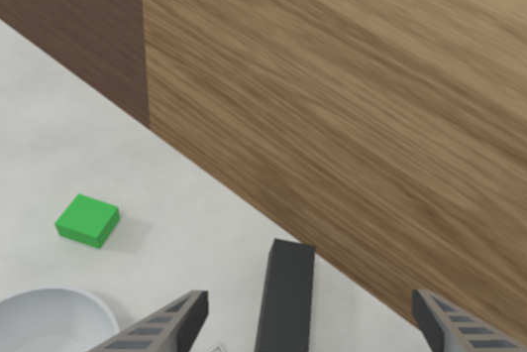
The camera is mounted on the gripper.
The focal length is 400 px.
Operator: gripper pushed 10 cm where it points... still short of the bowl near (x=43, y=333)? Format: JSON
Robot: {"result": true}
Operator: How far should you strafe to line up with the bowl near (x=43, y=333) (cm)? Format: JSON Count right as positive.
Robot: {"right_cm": -19.7}
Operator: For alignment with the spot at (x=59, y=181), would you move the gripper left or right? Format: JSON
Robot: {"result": "left"}
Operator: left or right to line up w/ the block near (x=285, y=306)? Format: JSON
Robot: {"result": "left"}
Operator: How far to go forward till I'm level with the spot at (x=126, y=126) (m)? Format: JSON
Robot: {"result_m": 0.307}
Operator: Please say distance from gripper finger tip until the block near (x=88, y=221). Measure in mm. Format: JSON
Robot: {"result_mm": 274}
